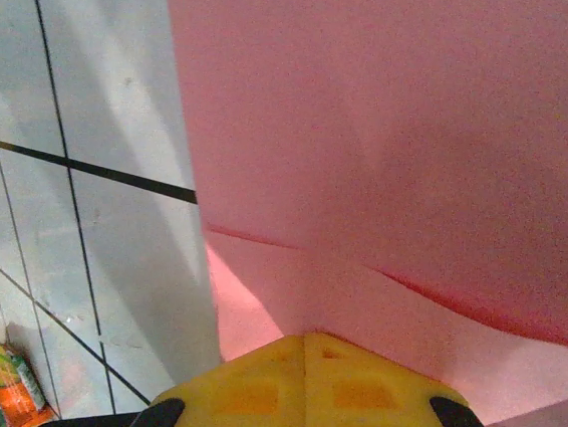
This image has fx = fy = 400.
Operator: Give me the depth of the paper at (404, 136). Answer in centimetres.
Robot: 6.6 cm
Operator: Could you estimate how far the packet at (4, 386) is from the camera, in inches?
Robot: 11.2 in
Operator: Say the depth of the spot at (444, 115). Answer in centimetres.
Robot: 6.1 cm
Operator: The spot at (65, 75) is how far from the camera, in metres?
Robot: 0.147 m
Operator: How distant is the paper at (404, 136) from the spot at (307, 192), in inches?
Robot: 1.0 in
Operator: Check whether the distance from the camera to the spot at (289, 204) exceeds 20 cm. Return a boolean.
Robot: false
